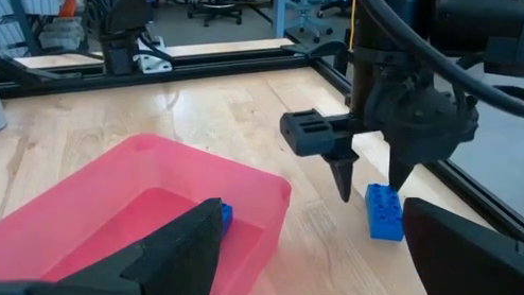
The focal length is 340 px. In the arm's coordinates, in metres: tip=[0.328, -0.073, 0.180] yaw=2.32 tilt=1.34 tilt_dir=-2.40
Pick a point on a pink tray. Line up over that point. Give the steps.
Pink tray: pixel (154, 176)
Where the gripper would land: below the picture
Error right in the picture ≈ -0.145 m
Error up in the picture ≈ 0.223 m
Picture right, in the arm's axes = (cos(yaw), sin(yaw)) = (cos(2.32), sin(2.32)) = (-0.681, 0.732)
Picture up, in the arm's axes = (-sin(yaw), cos(yaw)) = (-0.732, -0.681)
Move = error right · picture right + error up · picture up = -0.145 · (-0.681, 0.732) + 0.223 · (-0.732, -0.681) = (-0.064, -0.258) m
New position = tip + move = (0.328, -0.073) + (-0.064, -0.258) = (0.264, -0.331) m
Distance to move = √((-0.064)² + (-0.258)²) = 0.266 m
Lined up already (within 0.02 m)? 0.266 ≥ 0.02, so no
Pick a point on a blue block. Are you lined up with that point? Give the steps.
Blue block: pixel (382, 203)
Where the gripper would land: below the picture
Error right in the picture ≈ 0.104 m
Error up in the picture ≈ 0.191 m
Picture right, in the arm's axes = (cos(yaw), sin(yaw)) = (cos(2.32), sin(2.32)) = (-0.681, 0.732)
Picture up, in the arm's axes = (-sin(yaw), cos(yaw)) = (-0.732, -0.681)
Move = error right · picture right + error up · picture up = 0.104 · (-0.681, 0.732) + 0.191 · (-0.732, -0.681) = (-0.211, -0.054) m
New position = tip + move = (0.328, -0.073) + (-0.211, -0.054) = (0.117, -0.127) m
Distance to move = √((-0.211)² + (-0.054)²) = 0.218 m
Lined up (within 0.02 m)? 0.218 ≥ 0.02, so no
